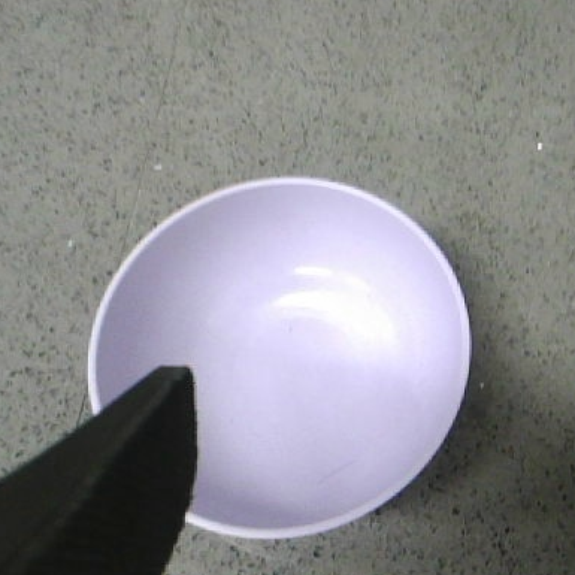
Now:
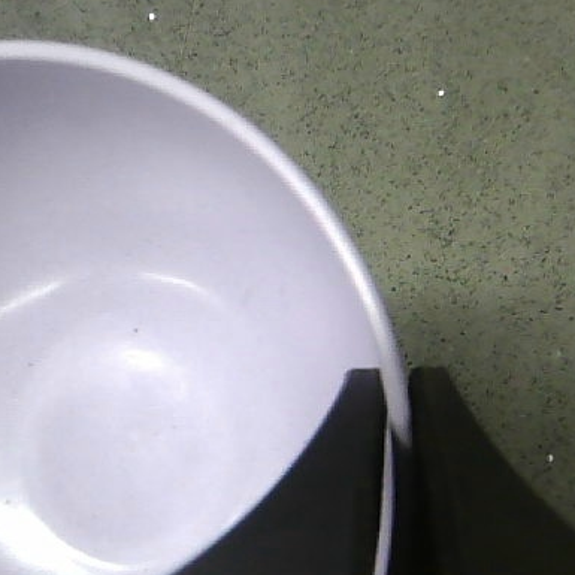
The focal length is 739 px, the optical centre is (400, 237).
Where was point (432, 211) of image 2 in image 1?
[464, 65]
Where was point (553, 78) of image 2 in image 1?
out of view
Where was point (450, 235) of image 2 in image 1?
[482, 89]
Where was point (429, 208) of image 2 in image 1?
[461, 62]
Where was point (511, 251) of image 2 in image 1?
[545, 108]
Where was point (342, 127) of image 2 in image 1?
out of view
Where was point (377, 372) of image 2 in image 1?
on the gripper
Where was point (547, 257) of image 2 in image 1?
out of view
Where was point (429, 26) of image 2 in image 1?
out of view
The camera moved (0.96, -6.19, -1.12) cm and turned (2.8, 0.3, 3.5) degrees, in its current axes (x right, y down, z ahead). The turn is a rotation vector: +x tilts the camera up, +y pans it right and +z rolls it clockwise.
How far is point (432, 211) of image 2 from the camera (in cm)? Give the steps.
Match in image 1: (464, 65)
Lens distortion: small
With the camera's turn undone = (464, 65) rotated by (-2.8, -0.3, -3.5) degrees = (450, 99)
Parallax in y = 99 - 211 = -112 px
Pixels from centre = 99 - 237 = -138 px
Depth = (focal length × move down - pixels from centre × move ahead) / parallax = (739 × (-6.19) - (-138) × (-1.12)) / (-112) = (-4574.41 - 154.56) / (-112) = -4728.97 / (-112) = 42.2 cm
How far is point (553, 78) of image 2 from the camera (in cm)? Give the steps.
Match in image 1: out of view, so can't triangulate
Depth by eye ≈ 48.0 cm
